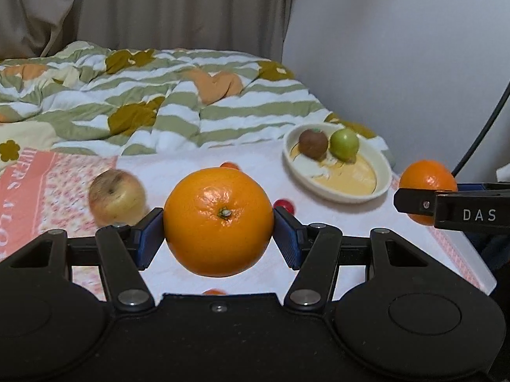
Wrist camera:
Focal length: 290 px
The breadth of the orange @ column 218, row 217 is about 0.05 meters.
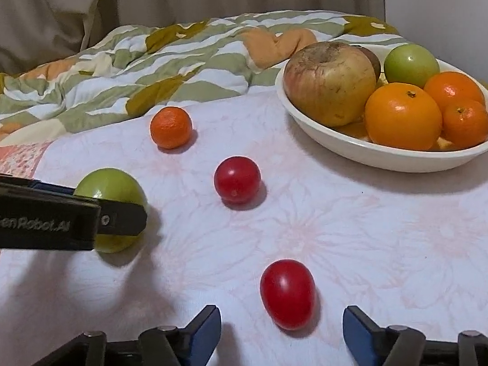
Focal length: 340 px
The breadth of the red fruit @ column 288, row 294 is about 0.03 meters.
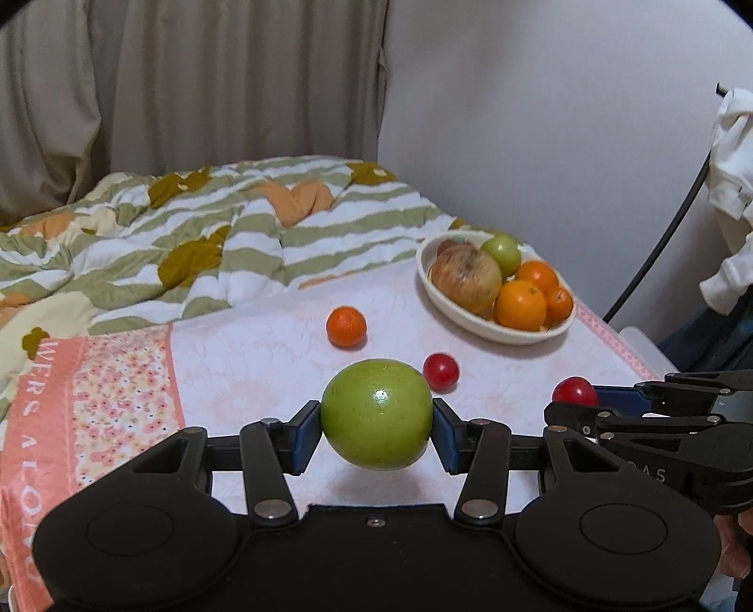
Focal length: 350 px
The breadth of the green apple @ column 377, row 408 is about 0.05 meters.
